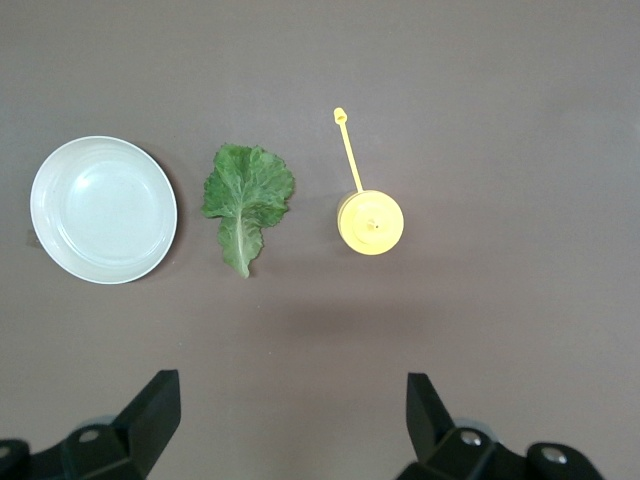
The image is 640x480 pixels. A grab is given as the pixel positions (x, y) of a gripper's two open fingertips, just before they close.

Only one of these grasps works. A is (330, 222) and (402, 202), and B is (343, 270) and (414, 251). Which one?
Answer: A

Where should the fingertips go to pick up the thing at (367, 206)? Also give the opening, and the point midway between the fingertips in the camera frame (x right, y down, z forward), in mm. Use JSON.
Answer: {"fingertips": [[346, 254], [393, 188]], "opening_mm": 82, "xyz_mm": [48, -20, 394]}

